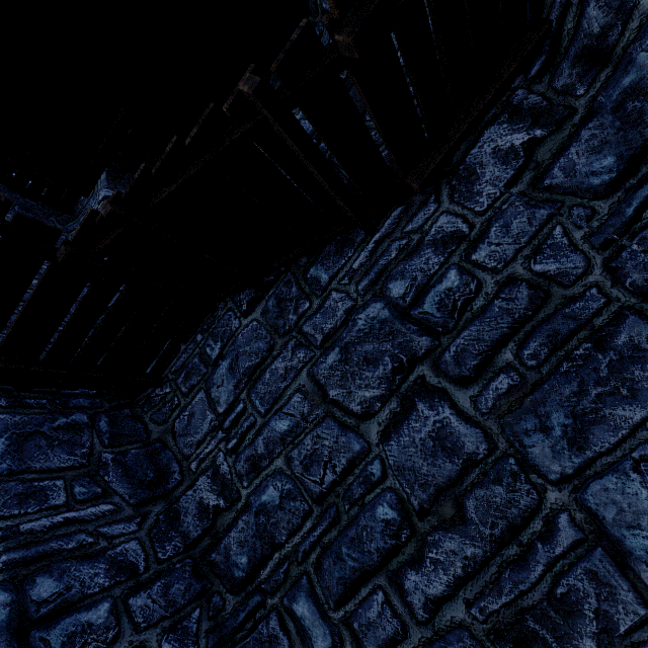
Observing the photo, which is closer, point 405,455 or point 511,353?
point 511,353

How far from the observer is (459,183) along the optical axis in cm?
299

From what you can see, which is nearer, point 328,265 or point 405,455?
point 405,455

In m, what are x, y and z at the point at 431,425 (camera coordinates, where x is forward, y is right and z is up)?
(2.62, 0.87, -0.82)

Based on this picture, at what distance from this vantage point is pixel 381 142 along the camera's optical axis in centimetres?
356

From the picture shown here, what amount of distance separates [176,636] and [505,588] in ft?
9.20

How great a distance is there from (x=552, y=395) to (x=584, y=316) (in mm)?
602

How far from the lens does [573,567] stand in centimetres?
201

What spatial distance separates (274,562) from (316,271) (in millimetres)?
2887

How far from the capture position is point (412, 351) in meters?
2.84

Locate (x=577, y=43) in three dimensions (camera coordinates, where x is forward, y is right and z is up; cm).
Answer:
(256, 200, 222)

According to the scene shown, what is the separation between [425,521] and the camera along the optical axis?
248 cm

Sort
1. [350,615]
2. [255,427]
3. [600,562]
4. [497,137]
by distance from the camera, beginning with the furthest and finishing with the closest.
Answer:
1. [255,427]
2. [497,137]
3. [350,615]
4. [600,562]

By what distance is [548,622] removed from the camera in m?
2.01

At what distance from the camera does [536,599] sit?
206cm

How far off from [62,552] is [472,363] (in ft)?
12.6

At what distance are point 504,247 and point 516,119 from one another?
47.5 inches

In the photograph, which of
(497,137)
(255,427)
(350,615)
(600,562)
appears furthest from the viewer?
(255,427)

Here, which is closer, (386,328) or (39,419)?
(386,328)

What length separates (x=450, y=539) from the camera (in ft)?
7.79

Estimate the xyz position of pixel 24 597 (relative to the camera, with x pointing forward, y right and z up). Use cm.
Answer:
(245, -227, -207)

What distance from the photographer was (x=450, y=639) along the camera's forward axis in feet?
7.34

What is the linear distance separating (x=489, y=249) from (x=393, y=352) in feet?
3.89
